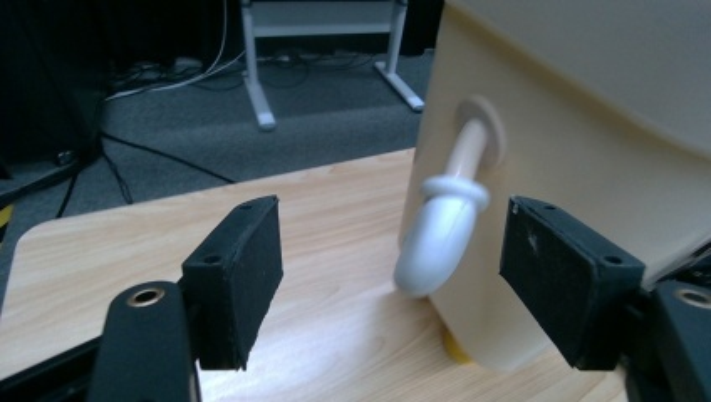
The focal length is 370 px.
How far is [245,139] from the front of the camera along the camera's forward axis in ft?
4.89

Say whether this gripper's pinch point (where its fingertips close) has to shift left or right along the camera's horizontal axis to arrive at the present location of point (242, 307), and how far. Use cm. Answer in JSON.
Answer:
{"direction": "left", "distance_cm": 3.3}

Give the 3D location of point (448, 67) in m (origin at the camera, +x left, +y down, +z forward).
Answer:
(-0.046, -0.067, 0.182)

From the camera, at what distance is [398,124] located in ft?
5.56

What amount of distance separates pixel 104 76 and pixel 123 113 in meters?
0.20

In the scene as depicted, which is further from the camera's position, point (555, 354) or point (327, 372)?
point (555, 354)

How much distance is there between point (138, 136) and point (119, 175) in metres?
0.23

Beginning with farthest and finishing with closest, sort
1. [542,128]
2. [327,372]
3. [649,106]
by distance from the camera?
[327,372] → [542,128] → [649,106]

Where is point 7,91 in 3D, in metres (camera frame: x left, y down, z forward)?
(1.009, -0.320, 1.048)

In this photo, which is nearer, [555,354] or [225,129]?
[555,354]

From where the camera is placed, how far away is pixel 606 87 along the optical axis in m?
0.11

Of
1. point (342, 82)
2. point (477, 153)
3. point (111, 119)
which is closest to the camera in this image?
point (477, 153)

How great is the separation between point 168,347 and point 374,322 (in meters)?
0.30

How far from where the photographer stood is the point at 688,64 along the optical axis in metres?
0.10

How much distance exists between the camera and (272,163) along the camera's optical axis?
140.9cm

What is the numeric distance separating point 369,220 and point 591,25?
325mm

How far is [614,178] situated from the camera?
12.8 centimetres

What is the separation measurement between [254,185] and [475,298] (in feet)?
1.00

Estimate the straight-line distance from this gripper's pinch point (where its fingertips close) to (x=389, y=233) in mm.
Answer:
303

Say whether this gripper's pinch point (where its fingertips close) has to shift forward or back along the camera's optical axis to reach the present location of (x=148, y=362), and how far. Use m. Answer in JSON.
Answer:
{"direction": "back", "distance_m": 0.063}

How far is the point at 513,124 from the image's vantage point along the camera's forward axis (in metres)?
0.15

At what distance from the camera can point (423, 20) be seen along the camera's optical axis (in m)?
2.13

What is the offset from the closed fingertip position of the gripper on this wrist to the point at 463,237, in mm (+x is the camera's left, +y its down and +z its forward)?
(-32, 6, 27)

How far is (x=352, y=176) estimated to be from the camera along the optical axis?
18.59 inches

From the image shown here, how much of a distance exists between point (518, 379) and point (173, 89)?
1828 millimetres

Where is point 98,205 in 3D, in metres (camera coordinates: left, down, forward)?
(0.838, 0.011, 1.170)

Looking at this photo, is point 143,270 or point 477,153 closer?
point 477,153
